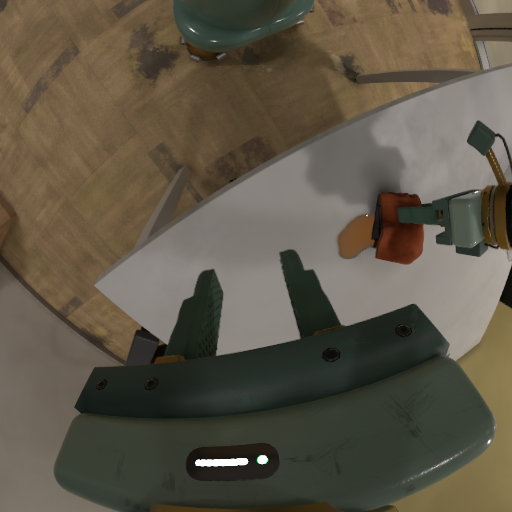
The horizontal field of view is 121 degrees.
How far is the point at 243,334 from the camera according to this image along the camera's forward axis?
1.430ft

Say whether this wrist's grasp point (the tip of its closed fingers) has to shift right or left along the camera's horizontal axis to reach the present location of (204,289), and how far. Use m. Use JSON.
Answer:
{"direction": "left", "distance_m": 0.024}

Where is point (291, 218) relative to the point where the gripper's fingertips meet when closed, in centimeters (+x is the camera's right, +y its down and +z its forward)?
(5.0, -6.1, 16.4)

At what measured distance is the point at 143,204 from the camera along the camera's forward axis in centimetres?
101.9

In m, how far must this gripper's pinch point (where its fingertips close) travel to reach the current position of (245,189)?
0.162

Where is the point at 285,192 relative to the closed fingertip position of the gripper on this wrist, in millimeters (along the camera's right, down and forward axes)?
(40, -90, 142)

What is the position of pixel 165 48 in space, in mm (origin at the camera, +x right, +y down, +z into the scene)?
(-354, -812, 659)

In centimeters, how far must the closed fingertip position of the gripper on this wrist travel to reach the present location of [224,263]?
19.3

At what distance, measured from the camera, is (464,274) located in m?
0.466

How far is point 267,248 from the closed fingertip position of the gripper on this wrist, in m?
0.187

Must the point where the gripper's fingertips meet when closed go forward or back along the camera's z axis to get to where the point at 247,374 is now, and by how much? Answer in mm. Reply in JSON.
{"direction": "back", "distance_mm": 96}

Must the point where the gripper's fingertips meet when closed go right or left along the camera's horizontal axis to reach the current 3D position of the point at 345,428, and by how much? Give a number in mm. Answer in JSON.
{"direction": "right", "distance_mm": 21}

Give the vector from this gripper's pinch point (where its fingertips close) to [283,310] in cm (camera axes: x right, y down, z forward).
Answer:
(5.1, 8.4, 26.1)

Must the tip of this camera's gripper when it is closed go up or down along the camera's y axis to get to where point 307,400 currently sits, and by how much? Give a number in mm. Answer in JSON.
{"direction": "down", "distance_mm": 21}

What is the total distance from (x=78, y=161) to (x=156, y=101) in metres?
0.453

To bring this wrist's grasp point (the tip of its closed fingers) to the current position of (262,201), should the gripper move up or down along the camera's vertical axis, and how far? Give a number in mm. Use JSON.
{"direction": "up", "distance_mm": 79}

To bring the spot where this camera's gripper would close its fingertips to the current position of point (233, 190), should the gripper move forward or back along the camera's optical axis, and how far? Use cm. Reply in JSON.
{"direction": "forward", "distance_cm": 13.2}

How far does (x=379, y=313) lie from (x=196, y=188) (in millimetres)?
873

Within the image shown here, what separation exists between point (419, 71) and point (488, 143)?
62.0 centimetres

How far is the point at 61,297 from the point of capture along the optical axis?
48.53 inches
